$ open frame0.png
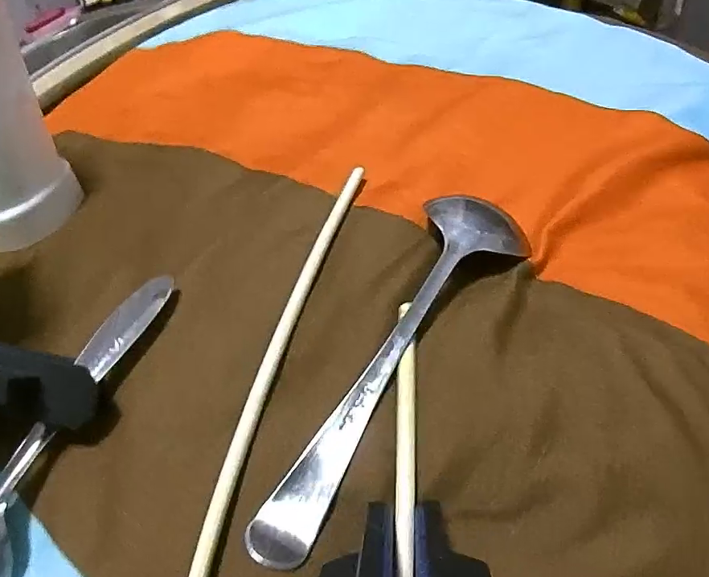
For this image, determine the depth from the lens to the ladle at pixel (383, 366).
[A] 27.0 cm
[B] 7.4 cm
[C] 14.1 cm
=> C
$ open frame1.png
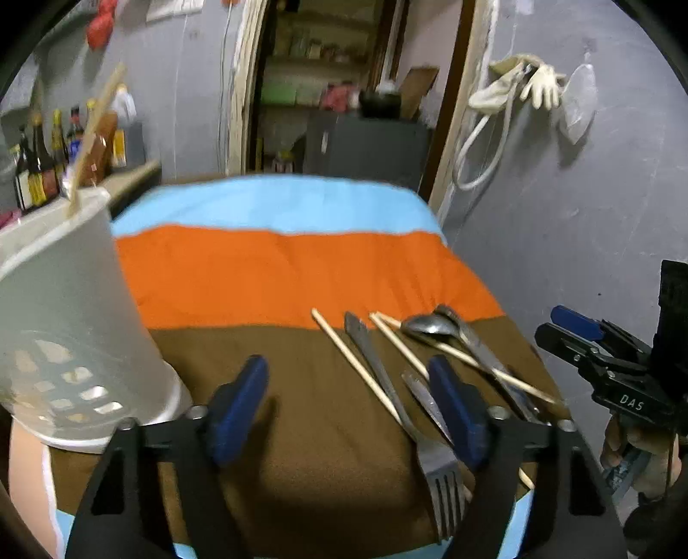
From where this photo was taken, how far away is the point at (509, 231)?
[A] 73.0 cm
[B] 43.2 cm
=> A
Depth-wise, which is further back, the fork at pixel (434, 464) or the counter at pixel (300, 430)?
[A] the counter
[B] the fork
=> A
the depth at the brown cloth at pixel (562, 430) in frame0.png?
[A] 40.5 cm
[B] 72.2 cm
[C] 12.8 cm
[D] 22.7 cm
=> C
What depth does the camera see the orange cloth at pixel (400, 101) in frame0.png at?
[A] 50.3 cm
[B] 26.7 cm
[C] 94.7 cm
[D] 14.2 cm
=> B
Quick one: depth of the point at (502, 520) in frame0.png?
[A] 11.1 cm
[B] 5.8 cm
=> A
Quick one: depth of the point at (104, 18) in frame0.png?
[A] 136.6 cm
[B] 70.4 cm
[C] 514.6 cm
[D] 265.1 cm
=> B
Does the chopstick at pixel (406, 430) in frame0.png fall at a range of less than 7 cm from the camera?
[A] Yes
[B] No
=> B
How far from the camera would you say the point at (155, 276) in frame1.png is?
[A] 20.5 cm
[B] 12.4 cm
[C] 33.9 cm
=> A
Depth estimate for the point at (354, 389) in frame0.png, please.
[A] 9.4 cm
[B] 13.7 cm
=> B
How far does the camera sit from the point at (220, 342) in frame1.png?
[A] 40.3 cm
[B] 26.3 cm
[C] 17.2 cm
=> C
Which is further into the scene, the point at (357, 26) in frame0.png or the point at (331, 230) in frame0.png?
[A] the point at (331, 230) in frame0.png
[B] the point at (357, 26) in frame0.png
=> B
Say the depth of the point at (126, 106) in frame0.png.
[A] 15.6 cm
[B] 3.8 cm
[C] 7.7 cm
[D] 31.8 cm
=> D
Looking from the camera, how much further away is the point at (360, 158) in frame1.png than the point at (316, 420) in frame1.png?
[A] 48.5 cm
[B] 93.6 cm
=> B
